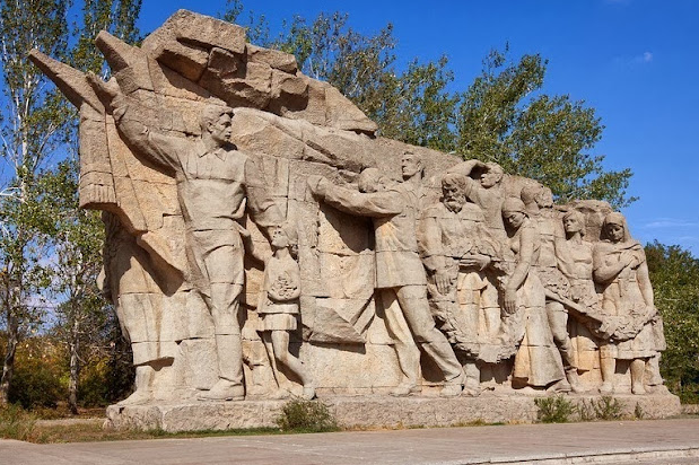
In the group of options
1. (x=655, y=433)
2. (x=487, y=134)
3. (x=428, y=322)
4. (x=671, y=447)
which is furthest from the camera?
(x=487, y=134)

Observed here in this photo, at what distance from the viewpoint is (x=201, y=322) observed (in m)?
9.94

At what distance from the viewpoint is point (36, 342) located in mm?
22514

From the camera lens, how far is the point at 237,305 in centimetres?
998

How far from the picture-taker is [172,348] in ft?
32.7

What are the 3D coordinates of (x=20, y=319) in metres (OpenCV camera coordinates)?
(-7.10, 1.89, 18.83)

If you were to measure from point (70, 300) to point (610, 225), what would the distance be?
11253 millimetres

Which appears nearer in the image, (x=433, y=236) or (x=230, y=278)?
(x=230, y=278)

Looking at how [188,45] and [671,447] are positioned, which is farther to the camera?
[188,45]

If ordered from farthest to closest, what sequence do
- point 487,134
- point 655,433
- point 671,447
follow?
1. point 487,134
2. point 655,433
3. point 671,447

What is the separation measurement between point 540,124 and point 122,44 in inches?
705

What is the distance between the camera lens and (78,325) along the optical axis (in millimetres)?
18024

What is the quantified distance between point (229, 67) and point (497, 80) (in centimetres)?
1788

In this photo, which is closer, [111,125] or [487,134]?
[111,125]

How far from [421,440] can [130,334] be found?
12.2 ft

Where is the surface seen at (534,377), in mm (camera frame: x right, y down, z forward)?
(2675, 2096, 12624)

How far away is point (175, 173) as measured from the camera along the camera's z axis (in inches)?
402

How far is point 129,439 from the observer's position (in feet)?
27.5

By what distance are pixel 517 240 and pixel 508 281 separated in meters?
0.75

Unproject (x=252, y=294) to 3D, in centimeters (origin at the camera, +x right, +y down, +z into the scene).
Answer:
(-116, 74, 1045)

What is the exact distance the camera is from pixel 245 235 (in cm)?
1027

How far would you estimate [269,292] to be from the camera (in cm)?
1008

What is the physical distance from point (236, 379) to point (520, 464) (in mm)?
4015
